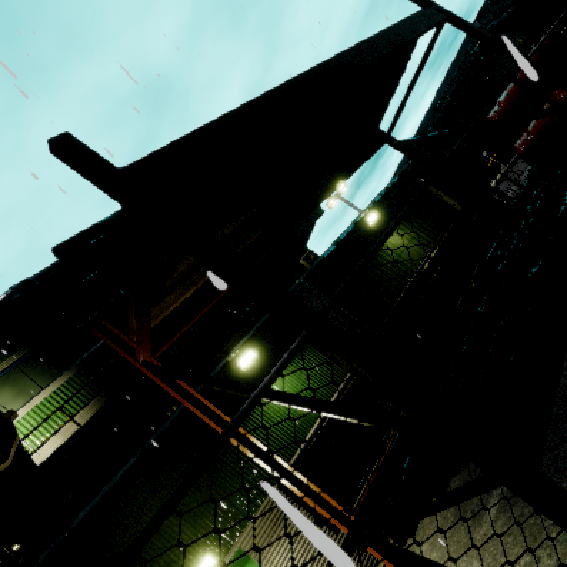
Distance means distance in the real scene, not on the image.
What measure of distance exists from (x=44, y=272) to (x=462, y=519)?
770 inches

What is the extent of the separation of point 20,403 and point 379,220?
14.0 m

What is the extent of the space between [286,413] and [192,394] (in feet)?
23.8

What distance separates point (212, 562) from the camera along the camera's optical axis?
340 inches

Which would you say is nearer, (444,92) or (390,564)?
(390,564)

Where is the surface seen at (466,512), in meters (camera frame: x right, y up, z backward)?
(2.93, -3.56, -7.21)

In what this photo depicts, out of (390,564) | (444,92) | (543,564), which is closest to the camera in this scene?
(390,564)

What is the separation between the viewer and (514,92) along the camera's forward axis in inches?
211

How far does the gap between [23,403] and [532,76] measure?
64.1 ft

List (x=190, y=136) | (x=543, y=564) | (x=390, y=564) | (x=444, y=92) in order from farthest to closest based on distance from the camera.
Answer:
(x=444, y=92) > (x=543, y=564) > (x=390, y=564) > (x=190, y=136)

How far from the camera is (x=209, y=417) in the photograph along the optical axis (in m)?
3.61

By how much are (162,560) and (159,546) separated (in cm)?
23

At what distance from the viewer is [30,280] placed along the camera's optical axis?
720 inches

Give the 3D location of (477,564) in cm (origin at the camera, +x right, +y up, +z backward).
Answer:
(258, -364, -600)

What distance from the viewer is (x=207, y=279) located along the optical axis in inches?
170

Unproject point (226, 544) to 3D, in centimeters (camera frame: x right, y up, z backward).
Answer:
(-97, -478, -908)

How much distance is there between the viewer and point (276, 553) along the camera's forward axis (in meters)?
9.14

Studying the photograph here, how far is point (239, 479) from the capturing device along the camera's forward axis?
9.74 meters

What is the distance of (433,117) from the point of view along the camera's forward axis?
1929 inches

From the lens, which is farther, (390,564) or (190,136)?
(390,564)

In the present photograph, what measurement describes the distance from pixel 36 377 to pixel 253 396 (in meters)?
18.7

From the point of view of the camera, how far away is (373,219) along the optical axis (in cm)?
1451
